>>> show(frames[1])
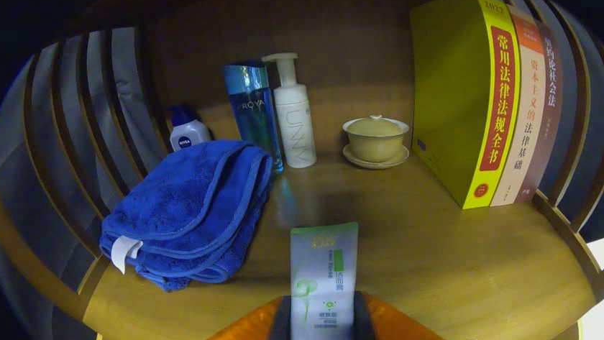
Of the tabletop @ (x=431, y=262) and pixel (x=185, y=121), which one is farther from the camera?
Pixel (x=185, y=121).
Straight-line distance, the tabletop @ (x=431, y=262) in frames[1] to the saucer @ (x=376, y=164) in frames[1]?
217 mm.
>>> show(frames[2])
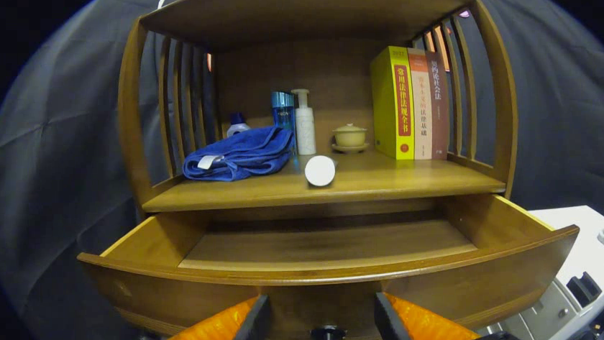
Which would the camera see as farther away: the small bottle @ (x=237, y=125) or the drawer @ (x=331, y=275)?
The small bottle.
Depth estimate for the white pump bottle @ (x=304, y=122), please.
578 mm.
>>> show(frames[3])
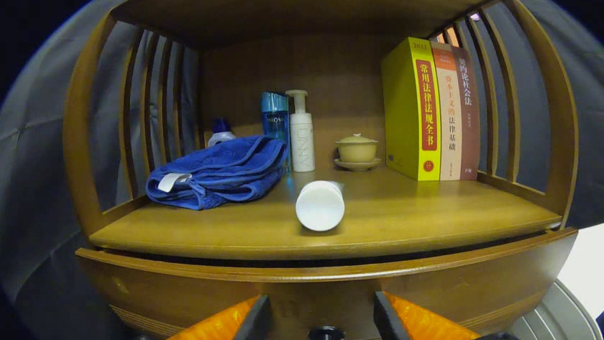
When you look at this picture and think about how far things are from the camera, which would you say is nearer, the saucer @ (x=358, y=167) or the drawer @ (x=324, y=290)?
The drawer.
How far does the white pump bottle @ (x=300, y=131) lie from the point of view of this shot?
469 mm.
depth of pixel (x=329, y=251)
157 mm.
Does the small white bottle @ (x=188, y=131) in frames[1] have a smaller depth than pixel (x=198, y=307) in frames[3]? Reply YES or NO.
NO.
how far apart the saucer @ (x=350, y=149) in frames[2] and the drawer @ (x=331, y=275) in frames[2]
449 mm.
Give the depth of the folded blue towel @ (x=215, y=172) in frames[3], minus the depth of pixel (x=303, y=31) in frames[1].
-66 mm.
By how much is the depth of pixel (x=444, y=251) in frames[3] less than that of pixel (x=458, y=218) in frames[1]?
105 mm.
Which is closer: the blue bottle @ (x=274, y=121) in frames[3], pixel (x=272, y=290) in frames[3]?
Pixel (x=272, y=290) in frames[3].
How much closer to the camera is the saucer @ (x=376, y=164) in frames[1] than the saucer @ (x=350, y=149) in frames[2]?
162 mm.
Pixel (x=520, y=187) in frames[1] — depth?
237 mm.
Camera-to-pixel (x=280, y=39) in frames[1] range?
354 mm.
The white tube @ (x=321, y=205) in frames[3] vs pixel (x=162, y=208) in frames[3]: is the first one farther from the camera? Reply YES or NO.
NO.
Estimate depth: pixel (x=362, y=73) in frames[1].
383 mm.
